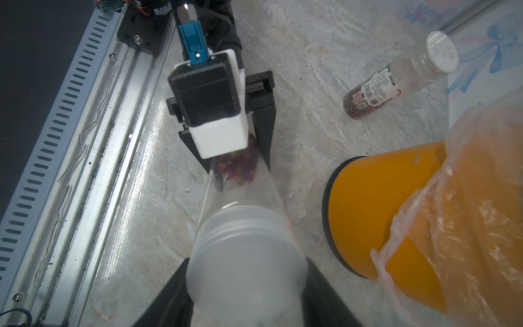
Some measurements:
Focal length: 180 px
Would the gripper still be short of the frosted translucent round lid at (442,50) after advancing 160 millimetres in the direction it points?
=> yes
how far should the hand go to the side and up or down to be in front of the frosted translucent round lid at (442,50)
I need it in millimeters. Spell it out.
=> right two hundred eighty-one millimetres; up one hundred six millimetres
